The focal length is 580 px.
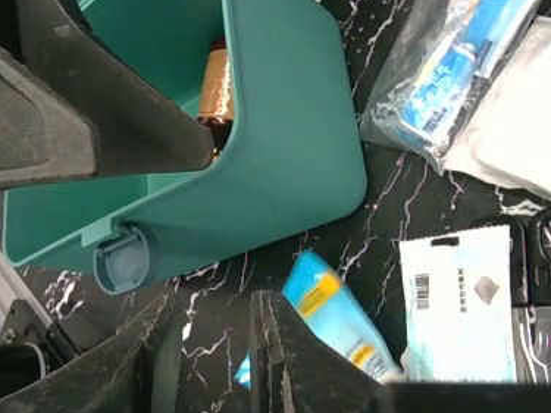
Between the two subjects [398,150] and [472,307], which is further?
[398,150]

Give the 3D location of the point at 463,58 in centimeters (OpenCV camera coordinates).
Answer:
(9.7, -7.6, 30.7)

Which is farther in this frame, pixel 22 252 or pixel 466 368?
pixel 22 252

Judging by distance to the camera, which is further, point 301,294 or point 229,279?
point 229,279

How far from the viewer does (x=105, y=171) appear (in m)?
0.221

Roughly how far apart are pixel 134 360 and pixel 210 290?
1.085ft

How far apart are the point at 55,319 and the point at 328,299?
0.328m

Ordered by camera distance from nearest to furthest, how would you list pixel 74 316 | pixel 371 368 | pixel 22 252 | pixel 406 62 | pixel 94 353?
pixel 94 353, pixel 371 368, pixel 406 62, pixel 22 252, pixel 74 316

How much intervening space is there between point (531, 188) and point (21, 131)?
22.5 cm

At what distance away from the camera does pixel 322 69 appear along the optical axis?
13.83 inches

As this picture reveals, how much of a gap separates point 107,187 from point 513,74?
30.5 cm

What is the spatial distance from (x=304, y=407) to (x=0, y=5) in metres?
0.211

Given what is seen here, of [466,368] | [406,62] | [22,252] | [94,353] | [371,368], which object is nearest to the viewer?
[94,353]

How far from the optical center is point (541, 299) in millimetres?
273

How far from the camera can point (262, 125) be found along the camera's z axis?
0.277 meters

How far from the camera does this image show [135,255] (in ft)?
1.018

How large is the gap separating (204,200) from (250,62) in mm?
71

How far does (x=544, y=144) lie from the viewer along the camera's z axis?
269 millimetres

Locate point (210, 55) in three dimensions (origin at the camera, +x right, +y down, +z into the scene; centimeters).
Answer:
(-4.5, -10.5, 40.6)

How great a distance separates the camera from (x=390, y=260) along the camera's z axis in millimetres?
332

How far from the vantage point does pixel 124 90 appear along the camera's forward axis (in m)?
0.221

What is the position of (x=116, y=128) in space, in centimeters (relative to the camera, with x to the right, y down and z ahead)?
(-6.1, -3.0, 22.2)

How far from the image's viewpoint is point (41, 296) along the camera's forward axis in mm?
571
